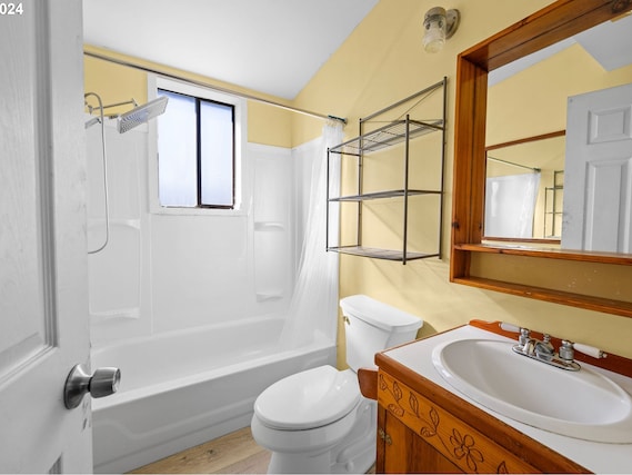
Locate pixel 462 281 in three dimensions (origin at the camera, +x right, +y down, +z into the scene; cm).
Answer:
(59, 18, 117)

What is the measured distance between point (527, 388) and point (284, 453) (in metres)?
0.94

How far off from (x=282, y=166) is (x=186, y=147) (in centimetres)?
80

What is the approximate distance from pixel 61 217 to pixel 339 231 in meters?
1.66

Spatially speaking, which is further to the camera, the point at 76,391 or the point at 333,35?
the point at 333,35

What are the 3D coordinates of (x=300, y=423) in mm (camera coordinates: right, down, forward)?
(-59, 739, 1198)

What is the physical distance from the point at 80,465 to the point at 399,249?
1.42 m

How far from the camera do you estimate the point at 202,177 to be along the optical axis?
2.57m

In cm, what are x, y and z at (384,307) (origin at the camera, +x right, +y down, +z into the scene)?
(38, 38, 161)

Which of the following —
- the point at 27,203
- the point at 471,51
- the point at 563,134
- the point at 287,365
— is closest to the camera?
the point at 27,203

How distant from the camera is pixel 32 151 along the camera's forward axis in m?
0.44

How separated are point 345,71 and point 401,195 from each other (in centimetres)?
109

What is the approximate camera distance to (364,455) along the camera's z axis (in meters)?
1.54

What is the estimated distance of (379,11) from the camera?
170 centimetres

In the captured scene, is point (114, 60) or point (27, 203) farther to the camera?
point (114, 60)

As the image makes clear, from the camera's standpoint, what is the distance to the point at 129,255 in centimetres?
217

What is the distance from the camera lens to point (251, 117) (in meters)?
2.56

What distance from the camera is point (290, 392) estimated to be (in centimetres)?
140

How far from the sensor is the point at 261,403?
4.31 ft

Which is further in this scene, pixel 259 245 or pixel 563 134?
pixel 259 245

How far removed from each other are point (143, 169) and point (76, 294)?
1899mm

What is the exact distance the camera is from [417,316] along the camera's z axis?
148cm

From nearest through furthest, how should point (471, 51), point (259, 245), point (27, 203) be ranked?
point (27, 203)
point (471, 51)
point (259, 245)
